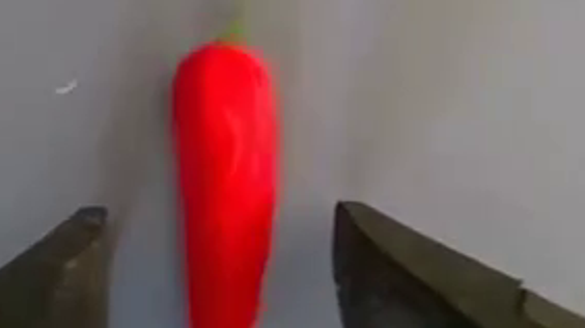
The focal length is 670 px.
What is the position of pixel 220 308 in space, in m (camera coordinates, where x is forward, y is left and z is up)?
(0.109, 0.012, -0.023)

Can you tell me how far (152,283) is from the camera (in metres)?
0.113

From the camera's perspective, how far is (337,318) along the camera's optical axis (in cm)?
12.1

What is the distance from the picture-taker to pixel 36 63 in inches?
4.40

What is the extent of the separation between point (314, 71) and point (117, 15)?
0.121ft

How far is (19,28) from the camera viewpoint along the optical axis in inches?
4.39

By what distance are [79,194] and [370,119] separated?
53 mm

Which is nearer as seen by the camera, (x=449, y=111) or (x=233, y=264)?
(x=233, y=264)

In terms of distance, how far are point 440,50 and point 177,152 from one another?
0.055 metres

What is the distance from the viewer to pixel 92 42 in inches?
4.52

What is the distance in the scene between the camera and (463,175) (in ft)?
0.428

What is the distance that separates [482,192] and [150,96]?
62mm

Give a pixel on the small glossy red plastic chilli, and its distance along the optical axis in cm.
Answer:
(225, 212), 10.7 cm

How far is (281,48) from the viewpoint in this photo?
0.408 feet

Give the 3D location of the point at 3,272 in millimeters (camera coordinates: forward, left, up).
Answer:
(77, 34, -13)

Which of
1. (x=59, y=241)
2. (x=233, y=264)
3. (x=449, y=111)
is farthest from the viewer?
(x=449, y=111)

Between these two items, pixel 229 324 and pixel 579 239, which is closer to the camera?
pixel 229 324

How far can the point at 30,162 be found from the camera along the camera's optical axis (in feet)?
0.359
